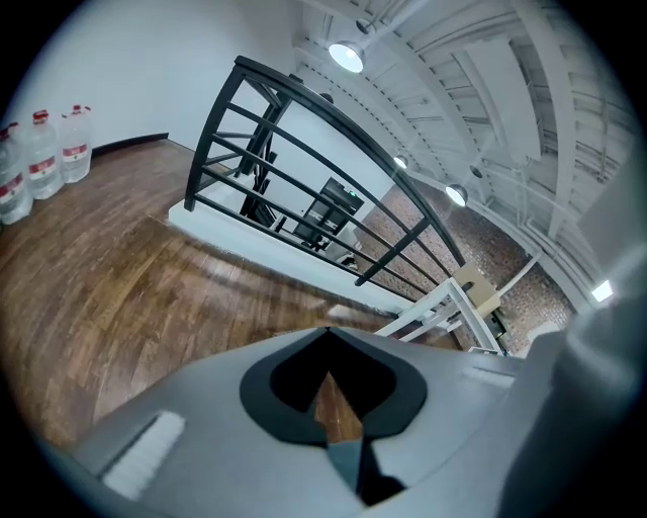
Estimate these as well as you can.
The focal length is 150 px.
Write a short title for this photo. Gripper view of an upper-floor landing
For this image, is the surface at [256, 159] less than 0.4 m away from the camera? No
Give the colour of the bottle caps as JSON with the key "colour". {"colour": "red"}
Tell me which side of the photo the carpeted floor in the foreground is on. The floor on the left of the foreground is brown wood-look planking, not carpet.
Given the black railing at [304, 173] and the surface at [247, 168], return the one farther from the camera. The black railing at [304, 173]
distance from camera to the surface at [455, 343] in metres? 2.21 m
More than 3 m between the camera and the surface at [308, 211]? Yes
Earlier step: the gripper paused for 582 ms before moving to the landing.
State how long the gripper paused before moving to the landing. The gripper paused for 582 ms.
